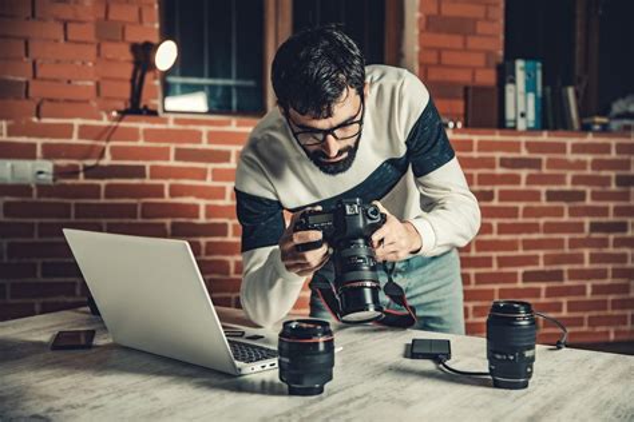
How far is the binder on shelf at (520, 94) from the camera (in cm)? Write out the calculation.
Opposite edges: (520, 59), (521, 130)
True size across the view ≈ 29.6 cm
Apparent size = √((521 − 520)² + (130 − 59)²) = 71 px
Focal length ≈ 720 px
Distance from the camera = focal length × true size ÷ apparent size = 720 × 29.6 ÷ 71 = 300.2 cm
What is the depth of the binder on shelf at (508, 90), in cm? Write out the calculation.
Opposite edges: (505, 60), (508, 128)
True size across the view ≈ 28.0 cm
Apparent size = √((508 − 505)² + (128 − 60)²) = 68 px
Distance from the camera = focal length × true size ÷ apparent size = 720 × 28.0 ÷ 68 = 296.5 cm
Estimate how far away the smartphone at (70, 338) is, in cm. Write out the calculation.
Opposite edges: (51, 340), (94, 338)
True size across the view ≈ 8.0 cm
Apparent size = √((94 − 51)² + (340 − 338)²) = 43 px
Distance from the camera = focal length × true size ÷ apparent size = 720 × 8.0 ÷ 43 = 134.0 cm
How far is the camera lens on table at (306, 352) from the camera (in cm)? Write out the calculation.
Opposite edges: (306, 318), (306, 395)
True size across the view ≈ 10.9 cm
Apparent size = 395 − 318 = 77 px
Distance from the camera = focal length × true size ÷ apparent size = 720 × 10.9 ÷ 77 = 101.9 cm
